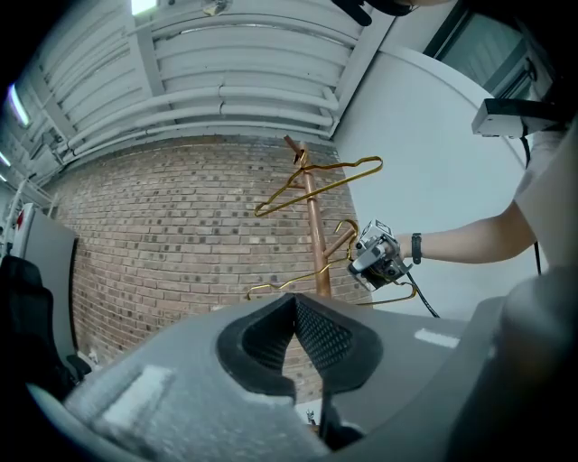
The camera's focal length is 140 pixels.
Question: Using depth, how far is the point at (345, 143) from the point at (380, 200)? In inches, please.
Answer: ~28.1 inches

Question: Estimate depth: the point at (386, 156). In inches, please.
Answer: ~27.8 inches

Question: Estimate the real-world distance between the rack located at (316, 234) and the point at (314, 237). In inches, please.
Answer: ~0.4 inches

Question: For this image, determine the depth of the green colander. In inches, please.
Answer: not in view

